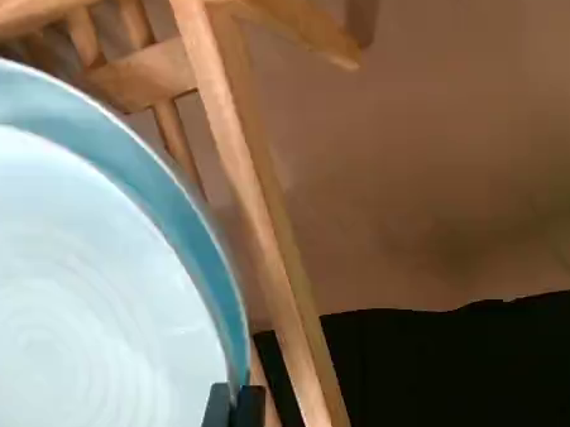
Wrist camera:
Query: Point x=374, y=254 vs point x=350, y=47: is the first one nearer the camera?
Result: no
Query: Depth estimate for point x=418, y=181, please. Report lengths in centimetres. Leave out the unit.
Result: 43.6
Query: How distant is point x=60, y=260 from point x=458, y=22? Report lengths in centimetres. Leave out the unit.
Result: 26.6
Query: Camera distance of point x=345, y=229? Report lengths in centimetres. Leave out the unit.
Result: 50.4
